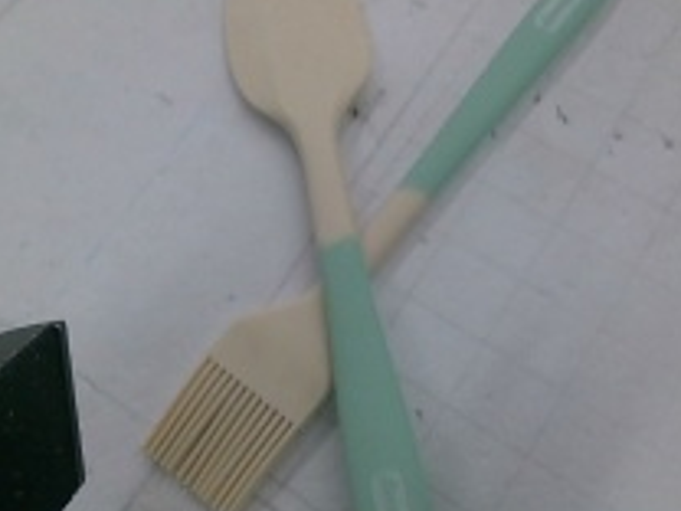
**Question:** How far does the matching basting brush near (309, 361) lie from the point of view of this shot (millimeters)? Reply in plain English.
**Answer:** About 182 mm.

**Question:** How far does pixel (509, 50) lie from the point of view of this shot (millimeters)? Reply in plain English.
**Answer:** It's about 208 mm away.

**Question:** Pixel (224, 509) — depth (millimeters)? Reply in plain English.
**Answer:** About 173 mm.

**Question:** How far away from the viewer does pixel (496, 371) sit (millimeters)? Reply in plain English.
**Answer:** Its depth is about 183 mm.

